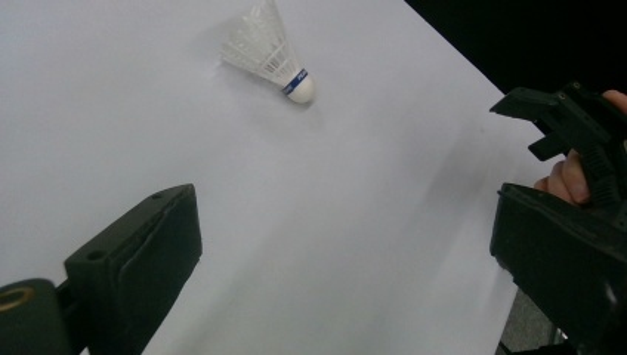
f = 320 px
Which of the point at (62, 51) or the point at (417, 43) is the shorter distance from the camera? From the camera's viewpoint, the closer of the point at (62, 51) and the point at (417, 43) is the point at (62, 51).
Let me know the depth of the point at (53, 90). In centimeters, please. Judging by eye, the point at (53, 90) is 21.5 cm from the camera.
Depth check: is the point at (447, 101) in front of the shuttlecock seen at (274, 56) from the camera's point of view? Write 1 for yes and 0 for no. 0
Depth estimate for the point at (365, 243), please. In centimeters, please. The distance from the camera to the point at (365, 243) is 25.8 cm.
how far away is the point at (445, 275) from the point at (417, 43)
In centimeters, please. The Euclidean distance from the point at (417, 43) to the point at (445, 275) measures 26.4 cm.
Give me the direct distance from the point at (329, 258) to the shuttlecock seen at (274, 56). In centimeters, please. The real-world distance between the point at (329, 258) and the shuttlecock seen at (274, 56) is approximately 16.1 cm.
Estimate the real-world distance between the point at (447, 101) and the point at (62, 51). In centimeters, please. A string stretched from the point at (447, 101) to the point at (62, 51) would measure 35.4 cm.
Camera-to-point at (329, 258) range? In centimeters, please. The point at (329, 258) is at a depth of 24.2 cm.
